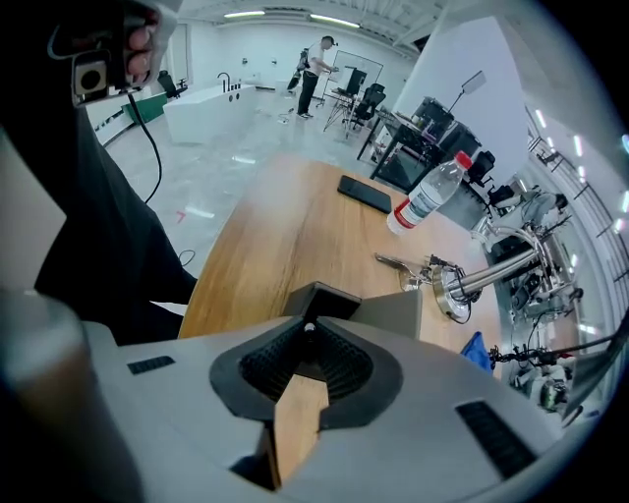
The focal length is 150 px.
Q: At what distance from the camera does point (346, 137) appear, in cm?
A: About 244.5 cm.
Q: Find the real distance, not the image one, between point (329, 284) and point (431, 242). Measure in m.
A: About 0.358 m.
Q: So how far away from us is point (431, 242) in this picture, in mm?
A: About 371 mm.
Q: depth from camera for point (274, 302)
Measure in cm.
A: About 21.2 cm.
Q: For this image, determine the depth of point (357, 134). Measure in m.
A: About 2.645 m.
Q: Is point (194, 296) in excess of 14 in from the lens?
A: Nope.
